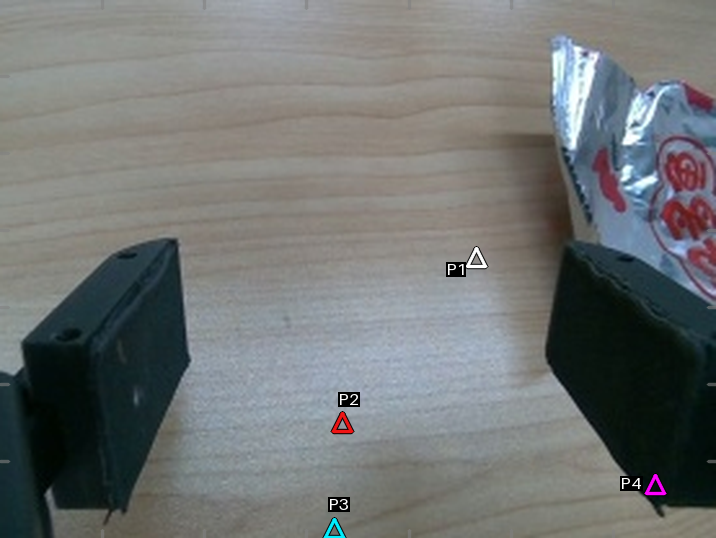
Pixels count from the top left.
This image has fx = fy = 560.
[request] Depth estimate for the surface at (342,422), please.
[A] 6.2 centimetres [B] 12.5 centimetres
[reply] [B]
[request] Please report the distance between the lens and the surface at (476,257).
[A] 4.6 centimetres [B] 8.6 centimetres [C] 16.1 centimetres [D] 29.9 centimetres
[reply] [C]
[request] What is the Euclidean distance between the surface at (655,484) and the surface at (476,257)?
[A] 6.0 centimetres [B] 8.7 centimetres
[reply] [B]
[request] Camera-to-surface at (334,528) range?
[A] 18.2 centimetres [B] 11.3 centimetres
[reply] [B]
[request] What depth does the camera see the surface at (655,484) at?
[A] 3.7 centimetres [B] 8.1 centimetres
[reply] [B]
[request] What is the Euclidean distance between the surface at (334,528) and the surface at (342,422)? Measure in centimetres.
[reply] 2.2 centimetres
